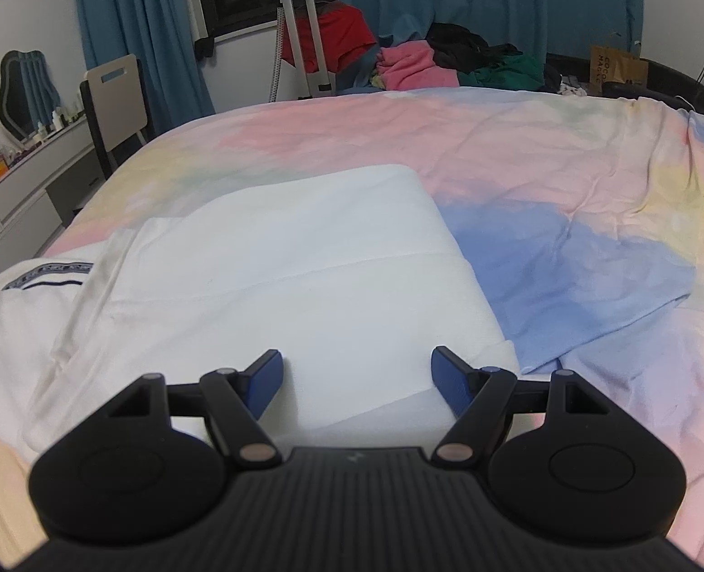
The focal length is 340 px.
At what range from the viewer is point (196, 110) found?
5.226ft

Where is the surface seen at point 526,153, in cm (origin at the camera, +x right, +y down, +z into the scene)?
(24.3, -18.4, 39.8)

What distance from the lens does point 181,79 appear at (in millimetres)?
1444

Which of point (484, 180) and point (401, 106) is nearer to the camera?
point (484, 180)

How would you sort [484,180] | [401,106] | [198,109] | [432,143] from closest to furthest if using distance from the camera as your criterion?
1. [484,180]
2. [432,143]
3. [401,106]
4. [198,109]

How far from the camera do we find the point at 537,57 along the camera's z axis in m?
1.298

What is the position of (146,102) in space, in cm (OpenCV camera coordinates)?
(-97.8, -86.0, 119.9)

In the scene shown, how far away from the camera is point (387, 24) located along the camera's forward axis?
129.2cm

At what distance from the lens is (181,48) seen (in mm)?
1309

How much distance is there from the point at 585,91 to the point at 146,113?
7.140 ft

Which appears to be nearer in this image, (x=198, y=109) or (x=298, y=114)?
(x=298, y=114)

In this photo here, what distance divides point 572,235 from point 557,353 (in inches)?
5.78

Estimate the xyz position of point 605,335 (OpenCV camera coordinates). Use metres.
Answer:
(0.169, 0.034, 0.177)

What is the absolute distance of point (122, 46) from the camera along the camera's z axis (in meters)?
1.259

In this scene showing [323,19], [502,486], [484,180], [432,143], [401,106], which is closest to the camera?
[502,486]

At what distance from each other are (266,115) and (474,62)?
1050 millimetres

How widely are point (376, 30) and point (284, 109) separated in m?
1.187

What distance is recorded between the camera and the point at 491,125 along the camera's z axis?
46.6 cm

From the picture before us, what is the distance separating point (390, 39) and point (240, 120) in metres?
1.202

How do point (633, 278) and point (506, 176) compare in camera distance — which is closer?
point (633, 278)

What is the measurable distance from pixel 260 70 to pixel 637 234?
6.217 feet

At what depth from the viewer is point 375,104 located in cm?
55.8

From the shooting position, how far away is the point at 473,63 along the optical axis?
111.7 centimetres
